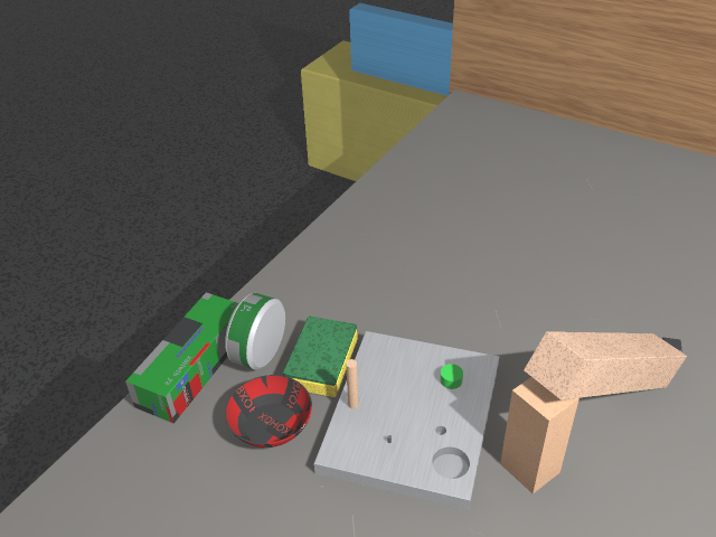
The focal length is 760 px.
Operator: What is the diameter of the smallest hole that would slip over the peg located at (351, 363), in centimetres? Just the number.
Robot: 1
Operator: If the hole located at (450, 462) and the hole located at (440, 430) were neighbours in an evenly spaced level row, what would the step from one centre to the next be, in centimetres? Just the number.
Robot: 4
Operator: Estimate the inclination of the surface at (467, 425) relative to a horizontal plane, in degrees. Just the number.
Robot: 0
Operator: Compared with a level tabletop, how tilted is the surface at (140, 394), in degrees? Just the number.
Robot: 90
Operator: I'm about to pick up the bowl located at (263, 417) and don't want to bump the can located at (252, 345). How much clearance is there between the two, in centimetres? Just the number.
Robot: 2
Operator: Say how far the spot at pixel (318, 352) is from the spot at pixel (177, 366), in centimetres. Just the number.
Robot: 16
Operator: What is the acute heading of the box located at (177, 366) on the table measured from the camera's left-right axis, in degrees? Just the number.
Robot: 65
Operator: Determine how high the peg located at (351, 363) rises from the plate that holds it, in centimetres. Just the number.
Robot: 7
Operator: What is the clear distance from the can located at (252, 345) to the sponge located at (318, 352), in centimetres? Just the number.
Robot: 2
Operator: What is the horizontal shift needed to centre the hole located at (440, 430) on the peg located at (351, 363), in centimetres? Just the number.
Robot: 10
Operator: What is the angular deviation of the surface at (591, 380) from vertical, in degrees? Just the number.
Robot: 0
